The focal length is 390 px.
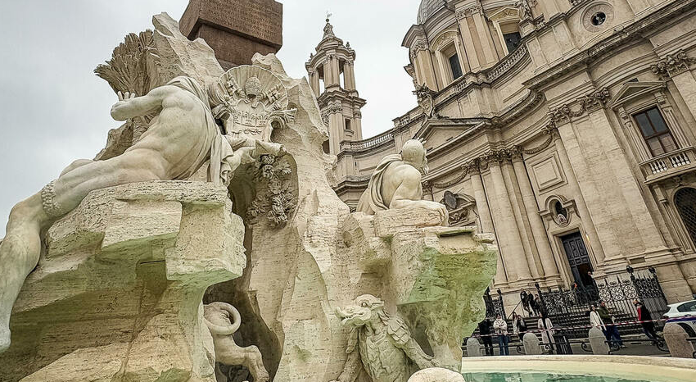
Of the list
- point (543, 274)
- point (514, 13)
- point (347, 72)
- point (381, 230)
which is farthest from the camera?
point (347, 72)

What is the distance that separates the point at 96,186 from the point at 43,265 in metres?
0.62

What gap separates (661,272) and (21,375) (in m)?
16.2

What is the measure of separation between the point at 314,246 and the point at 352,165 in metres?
23.7

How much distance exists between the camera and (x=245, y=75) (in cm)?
527

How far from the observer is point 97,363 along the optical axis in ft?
8.65

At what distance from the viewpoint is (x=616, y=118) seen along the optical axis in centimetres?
1529

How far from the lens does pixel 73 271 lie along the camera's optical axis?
105 inches

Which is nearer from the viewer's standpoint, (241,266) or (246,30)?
(241,266)

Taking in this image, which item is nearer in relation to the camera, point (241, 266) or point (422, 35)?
point (241, 266)

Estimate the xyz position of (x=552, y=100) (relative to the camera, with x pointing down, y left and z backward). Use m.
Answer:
(-4.07, -9.23, -17.17)

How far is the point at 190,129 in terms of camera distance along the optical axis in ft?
10.4

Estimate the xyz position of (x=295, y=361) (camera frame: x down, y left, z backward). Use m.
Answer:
(1.87, 0.57, -4.22)

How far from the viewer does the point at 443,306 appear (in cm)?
426

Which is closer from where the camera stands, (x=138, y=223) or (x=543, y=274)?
(x=138, y=223)

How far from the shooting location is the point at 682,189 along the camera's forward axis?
1353 cm

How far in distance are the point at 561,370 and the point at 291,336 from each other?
372cm

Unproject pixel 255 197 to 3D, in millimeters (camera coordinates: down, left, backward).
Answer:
(89, 1294, -5432)

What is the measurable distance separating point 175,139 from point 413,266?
8.30ft

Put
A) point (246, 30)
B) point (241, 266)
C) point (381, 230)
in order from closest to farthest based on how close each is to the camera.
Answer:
point (241, 266)
point (381, 230)
point (246, 30)

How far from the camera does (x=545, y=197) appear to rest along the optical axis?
18.2 metres

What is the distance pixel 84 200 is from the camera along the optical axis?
2650 millimetres

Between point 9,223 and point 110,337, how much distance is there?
1.07 meters
